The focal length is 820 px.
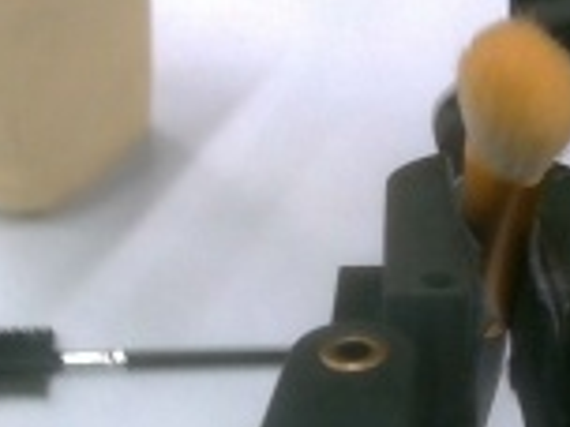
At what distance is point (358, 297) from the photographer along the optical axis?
0.286ft

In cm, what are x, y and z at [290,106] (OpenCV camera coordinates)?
(0.4, -5.2, 39.6)

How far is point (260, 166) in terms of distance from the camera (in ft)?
1.205

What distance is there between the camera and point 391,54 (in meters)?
0.432

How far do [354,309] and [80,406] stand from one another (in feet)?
0.714

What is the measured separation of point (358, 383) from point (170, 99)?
1.106ft

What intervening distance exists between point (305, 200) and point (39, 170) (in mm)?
107

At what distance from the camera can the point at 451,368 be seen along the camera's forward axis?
0.247 feet

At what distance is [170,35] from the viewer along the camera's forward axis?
1.393ft

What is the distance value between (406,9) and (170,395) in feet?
0.897

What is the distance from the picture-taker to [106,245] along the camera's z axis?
330 mm

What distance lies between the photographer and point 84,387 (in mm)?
289

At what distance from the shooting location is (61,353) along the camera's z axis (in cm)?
29.5

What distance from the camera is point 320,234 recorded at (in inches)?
13.52

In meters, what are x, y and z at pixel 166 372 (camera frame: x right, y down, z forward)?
(-0.039, 0.055, 0.294)

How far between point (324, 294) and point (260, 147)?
8.4cm

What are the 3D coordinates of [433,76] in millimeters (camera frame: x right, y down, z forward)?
(79, -73, 423)
